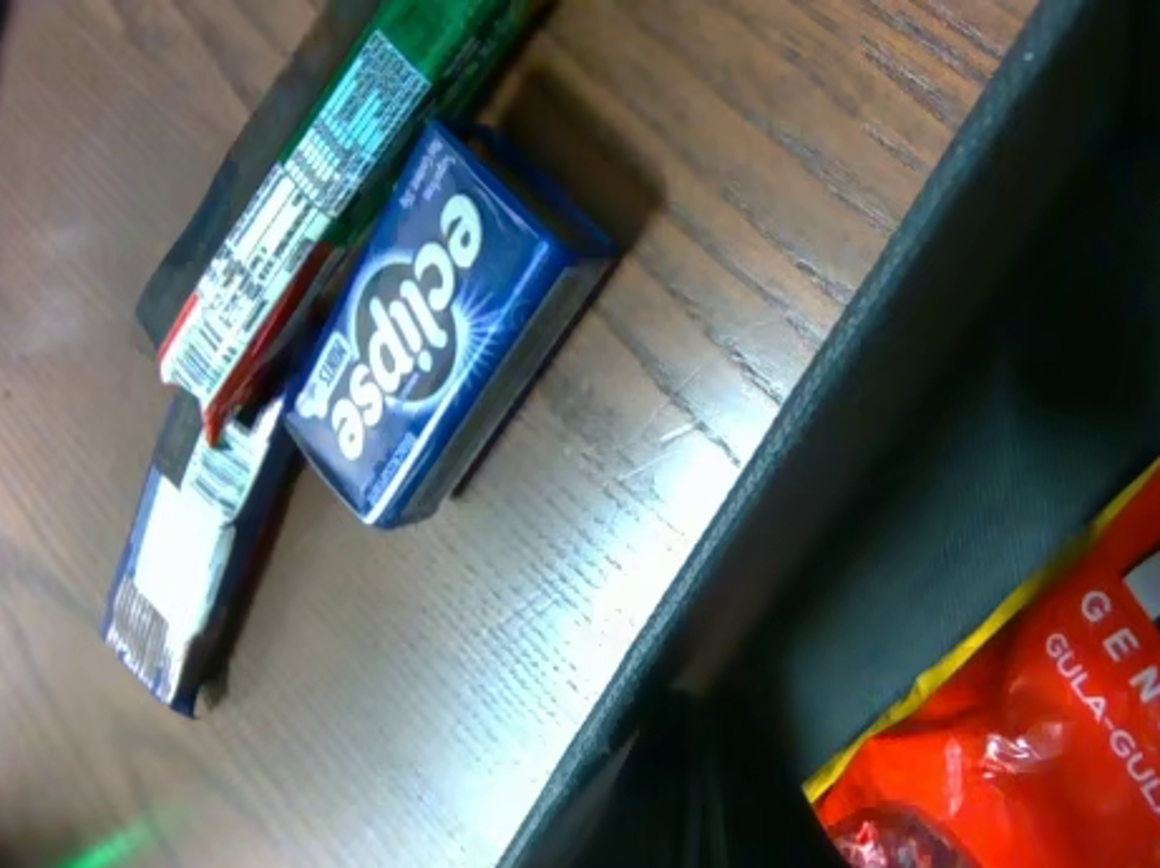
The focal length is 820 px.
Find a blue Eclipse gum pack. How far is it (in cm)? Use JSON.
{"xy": [484, 265], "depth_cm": 14.6}
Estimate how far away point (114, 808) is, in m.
0.300
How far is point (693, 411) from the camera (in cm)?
15.8
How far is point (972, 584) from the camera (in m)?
0.136
